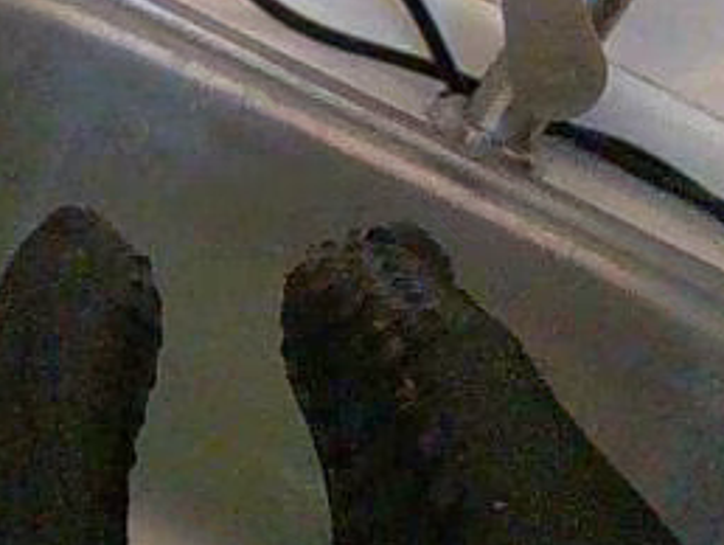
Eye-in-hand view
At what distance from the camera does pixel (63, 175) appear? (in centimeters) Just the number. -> 31.6
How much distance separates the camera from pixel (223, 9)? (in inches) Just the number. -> 14.5
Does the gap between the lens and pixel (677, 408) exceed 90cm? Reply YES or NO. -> NO
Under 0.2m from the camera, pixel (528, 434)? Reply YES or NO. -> YES
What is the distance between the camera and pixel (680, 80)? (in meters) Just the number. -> 0.450
